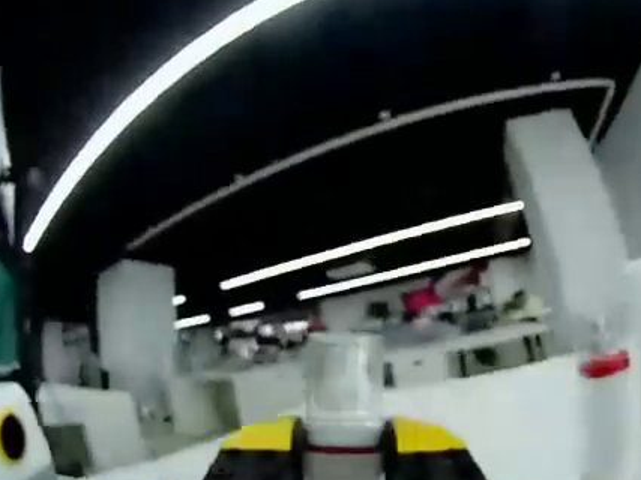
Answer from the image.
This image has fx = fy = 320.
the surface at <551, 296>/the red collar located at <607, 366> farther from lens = The surface at <551, 296>
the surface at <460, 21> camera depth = 176.5 cm
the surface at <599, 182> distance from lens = 190.3 cm
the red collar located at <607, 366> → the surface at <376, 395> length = 17.7 cm
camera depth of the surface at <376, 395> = 10.1 cm
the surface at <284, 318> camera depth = 496.3 cm
